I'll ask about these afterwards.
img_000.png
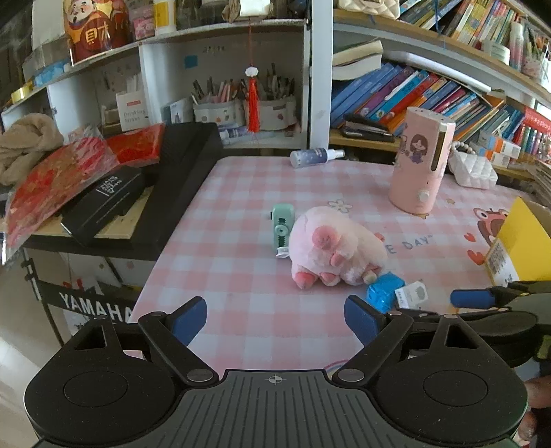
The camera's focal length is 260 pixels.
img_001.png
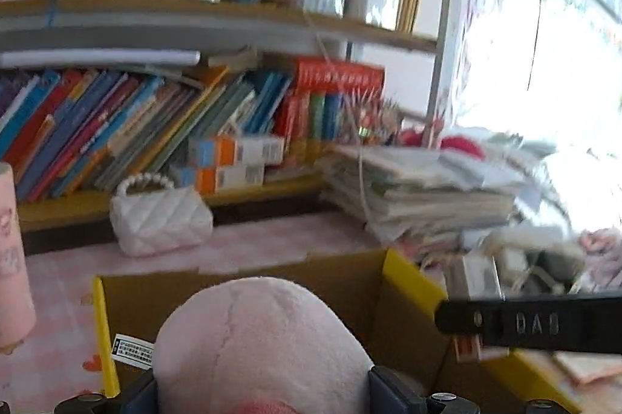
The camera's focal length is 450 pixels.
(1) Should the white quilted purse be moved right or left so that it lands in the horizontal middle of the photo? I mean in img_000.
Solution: left
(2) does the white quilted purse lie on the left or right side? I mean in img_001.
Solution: left
